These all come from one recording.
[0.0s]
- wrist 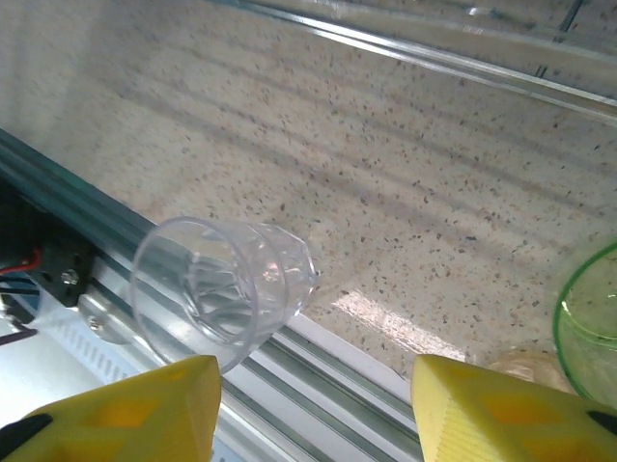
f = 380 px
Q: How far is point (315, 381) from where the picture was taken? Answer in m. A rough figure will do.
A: Approx. 0.26 m
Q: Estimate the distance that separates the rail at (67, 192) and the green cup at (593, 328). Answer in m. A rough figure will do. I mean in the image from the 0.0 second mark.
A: Approx. 0.43 m
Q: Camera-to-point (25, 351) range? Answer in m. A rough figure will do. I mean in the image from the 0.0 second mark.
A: Approx. 0.42 m
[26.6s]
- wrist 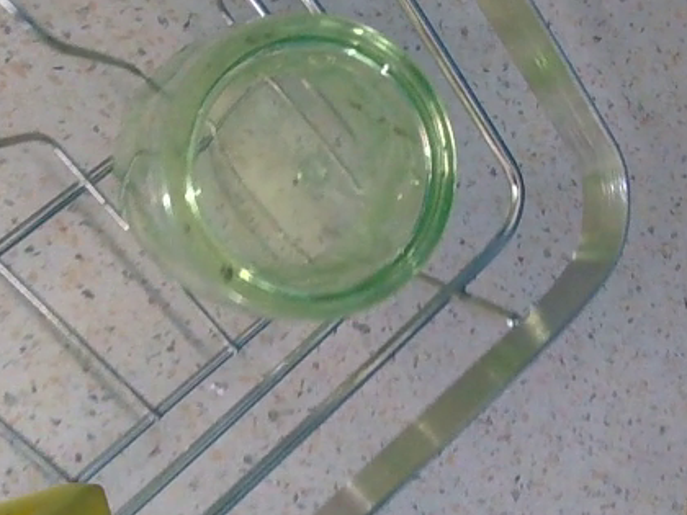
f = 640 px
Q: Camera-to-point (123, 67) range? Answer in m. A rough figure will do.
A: Approx. 0.20 m
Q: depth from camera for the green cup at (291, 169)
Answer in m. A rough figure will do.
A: Approx. 0.12 m
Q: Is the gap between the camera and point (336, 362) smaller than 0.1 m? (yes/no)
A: No
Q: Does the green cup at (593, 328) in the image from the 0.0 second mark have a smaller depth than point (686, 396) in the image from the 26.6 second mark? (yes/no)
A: Yes
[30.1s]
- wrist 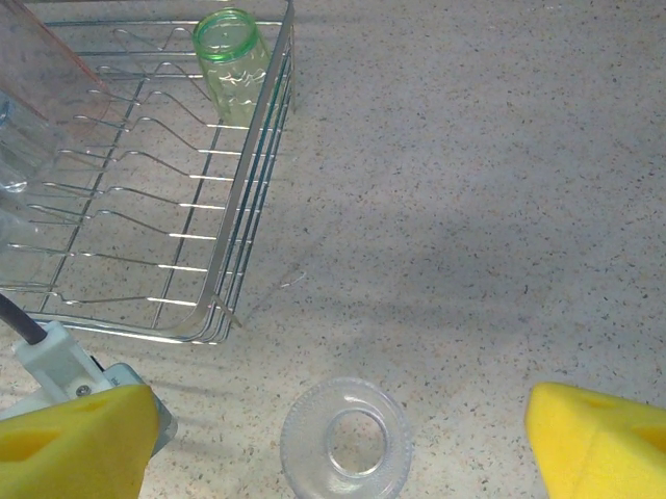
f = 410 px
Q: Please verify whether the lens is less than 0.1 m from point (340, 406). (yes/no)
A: No
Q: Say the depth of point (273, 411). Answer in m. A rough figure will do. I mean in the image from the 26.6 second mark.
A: Approx. 0.23 m
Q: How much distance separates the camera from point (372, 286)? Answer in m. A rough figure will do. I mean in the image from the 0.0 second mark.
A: Approx. 0.24 m
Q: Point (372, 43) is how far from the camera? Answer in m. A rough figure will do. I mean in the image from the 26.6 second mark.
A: Approx. 0.12 m
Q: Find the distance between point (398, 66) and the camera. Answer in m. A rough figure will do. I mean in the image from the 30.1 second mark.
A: Approx. 0.44 m
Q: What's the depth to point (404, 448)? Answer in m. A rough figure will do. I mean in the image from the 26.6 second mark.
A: Approx. 0.24 m
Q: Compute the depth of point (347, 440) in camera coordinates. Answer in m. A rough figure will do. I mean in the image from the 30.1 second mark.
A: Approx. 0.30 m
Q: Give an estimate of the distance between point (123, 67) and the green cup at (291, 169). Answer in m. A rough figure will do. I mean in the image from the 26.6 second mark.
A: Approx. 0.11 m
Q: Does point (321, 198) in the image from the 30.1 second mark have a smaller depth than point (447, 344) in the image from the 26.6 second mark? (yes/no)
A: No
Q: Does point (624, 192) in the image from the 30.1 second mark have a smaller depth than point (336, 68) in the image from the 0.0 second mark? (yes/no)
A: No
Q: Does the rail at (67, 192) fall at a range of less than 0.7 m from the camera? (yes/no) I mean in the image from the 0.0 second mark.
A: Yes
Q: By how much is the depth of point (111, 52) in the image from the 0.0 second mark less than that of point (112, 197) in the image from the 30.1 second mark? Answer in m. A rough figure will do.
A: 0.09 m
